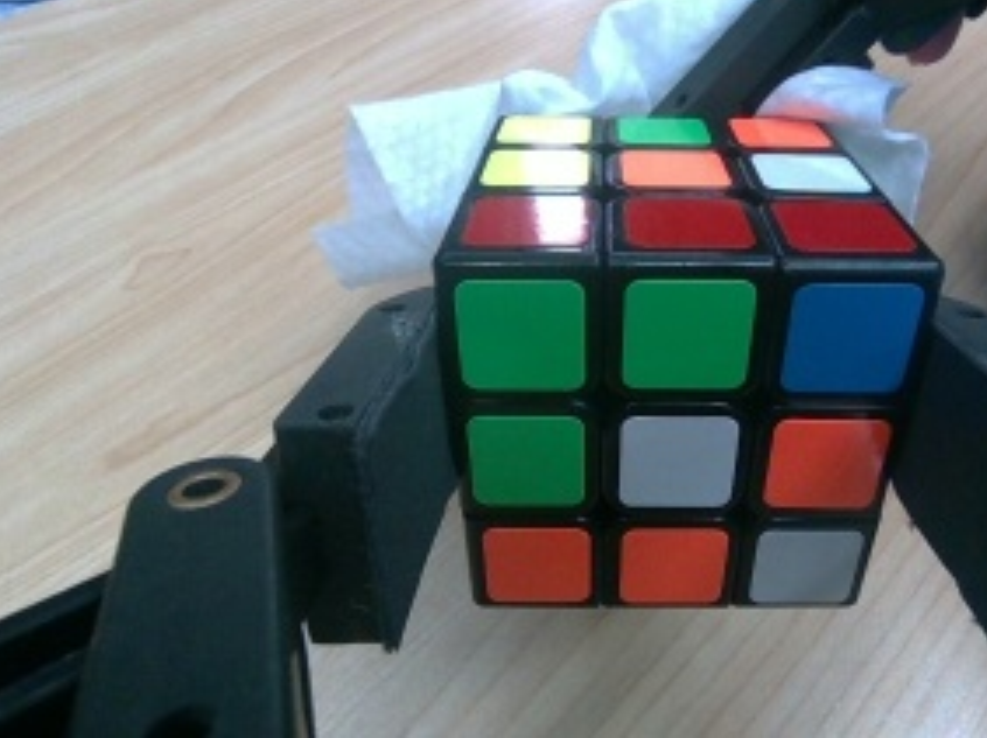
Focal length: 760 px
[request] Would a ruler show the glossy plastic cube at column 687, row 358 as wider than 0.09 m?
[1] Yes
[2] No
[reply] 2
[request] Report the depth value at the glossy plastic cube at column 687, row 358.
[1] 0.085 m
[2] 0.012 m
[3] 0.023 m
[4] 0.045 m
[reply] 1
